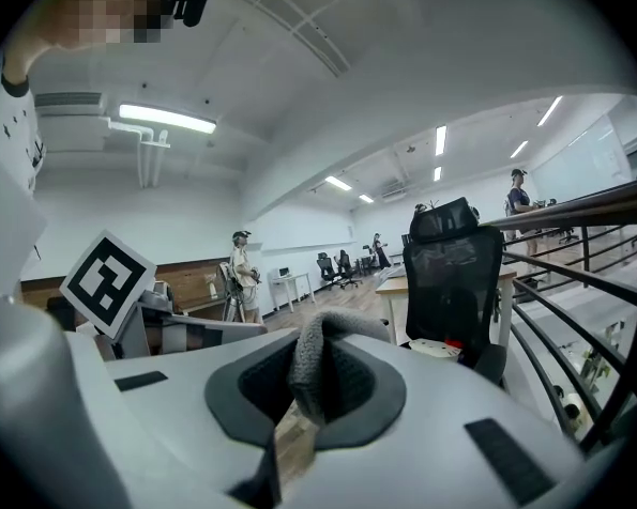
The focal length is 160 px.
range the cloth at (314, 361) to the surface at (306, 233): 4.74m
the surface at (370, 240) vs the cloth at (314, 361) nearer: the cloth at (314, 361)
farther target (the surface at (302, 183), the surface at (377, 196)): the surface at (377, 196)
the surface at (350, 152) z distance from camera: 1.70m
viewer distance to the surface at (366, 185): 5.57m
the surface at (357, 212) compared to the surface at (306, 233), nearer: the surface at (306, 233)
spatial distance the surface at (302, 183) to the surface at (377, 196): 4.89m
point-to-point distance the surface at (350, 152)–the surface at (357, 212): 4.89m
